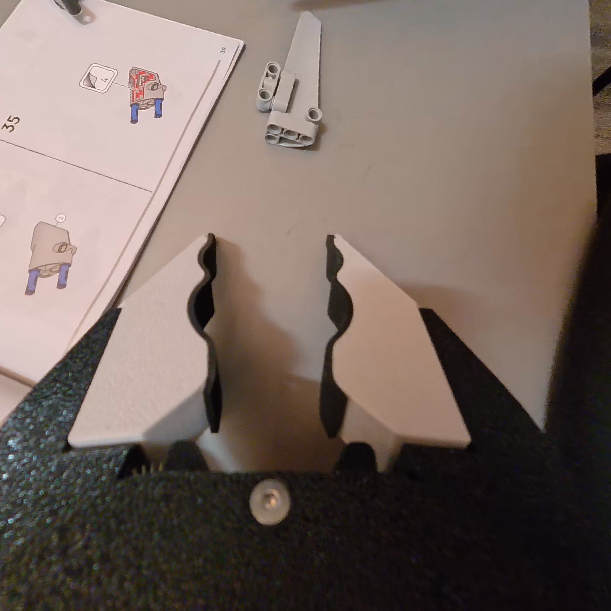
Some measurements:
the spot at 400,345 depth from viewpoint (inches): 3.4
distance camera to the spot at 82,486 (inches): 2.2
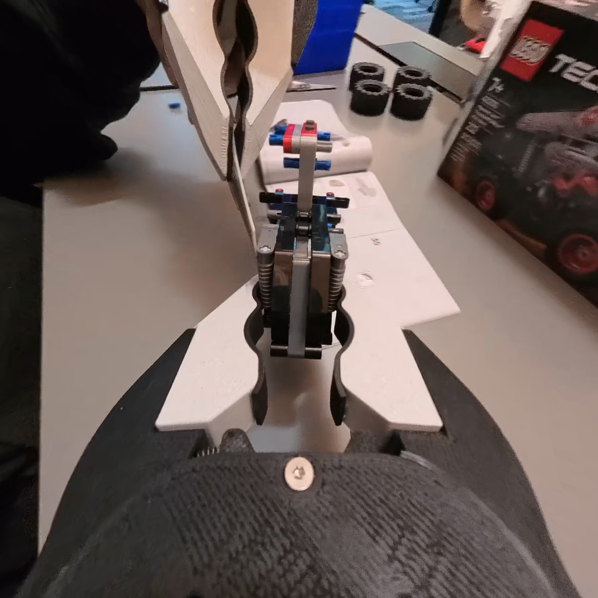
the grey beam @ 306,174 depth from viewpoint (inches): 4.6
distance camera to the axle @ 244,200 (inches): 5.0
